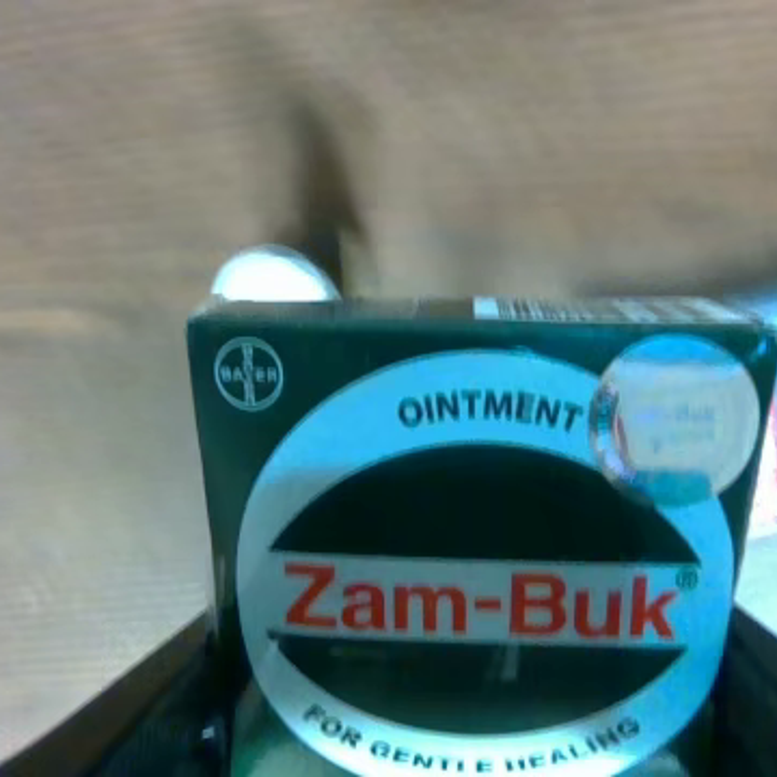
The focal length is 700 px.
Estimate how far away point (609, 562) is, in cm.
7.4
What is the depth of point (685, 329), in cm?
6.9
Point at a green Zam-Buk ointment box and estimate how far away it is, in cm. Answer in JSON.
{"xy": [482, 454], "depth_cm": 7.1}
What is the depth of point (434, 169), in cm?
29.5
